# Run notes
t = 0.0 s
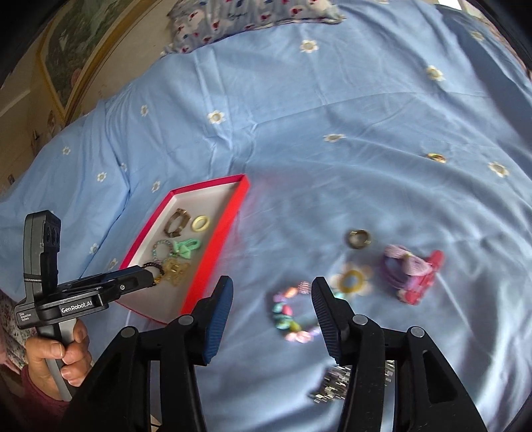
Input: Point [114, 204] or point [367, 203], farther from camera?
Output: point [114, 204]
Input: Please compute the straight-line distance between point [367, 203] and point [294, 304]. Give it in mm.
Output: 153 mm
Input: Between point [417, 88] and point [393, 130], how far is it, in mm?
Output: 161 mm
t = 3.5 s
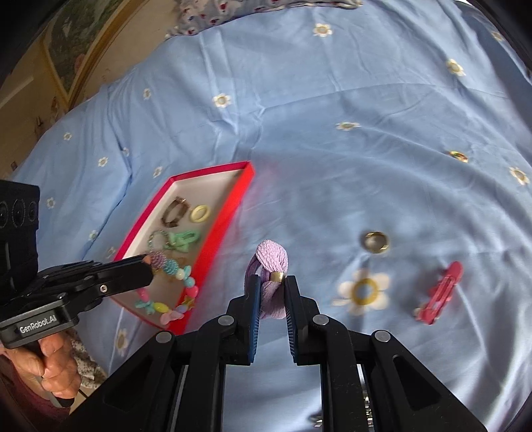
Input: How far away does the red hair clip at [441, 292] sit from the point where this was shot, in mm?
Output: 113 mm
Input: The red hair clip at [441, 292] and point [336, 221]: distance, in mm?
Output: 133 mm
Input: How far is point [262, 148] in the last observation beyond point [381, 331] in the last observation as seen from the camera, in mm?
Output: 311 mm
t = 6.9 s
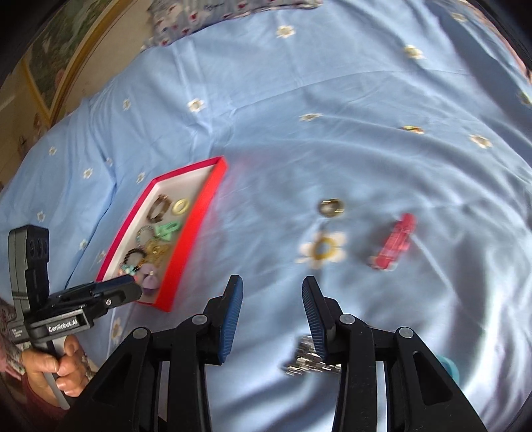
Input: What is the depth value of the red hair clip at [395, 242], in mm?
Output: 150 mm
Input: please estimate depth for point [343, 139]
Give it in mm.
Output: 277 mm
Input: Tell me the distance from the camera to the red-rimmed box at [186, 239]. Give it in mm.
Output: 259 mm
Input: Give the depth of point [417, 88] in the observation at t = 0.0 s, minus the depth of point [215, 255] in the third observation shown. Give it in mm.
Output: 53 mm
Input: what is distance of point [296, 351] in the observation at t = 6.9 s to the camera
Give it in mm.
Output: 131 mm
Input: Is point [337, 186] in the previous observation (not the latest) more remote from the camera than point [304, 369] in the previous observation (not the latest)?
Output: yes
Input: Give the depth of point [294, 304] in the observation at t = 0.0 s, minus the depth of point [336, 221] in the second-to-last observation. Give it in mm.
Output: -29 mm
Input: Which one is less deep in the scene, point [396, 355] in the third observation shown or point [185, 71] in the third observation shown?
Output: point [396, 355] in the third observation shown
